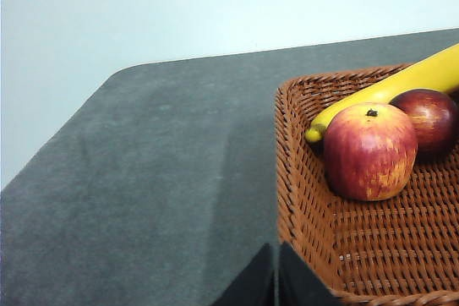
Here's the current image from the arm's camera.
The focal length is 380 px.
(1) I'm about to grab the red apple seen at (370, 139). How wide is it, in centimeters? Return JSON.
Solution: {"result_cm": 6.7}
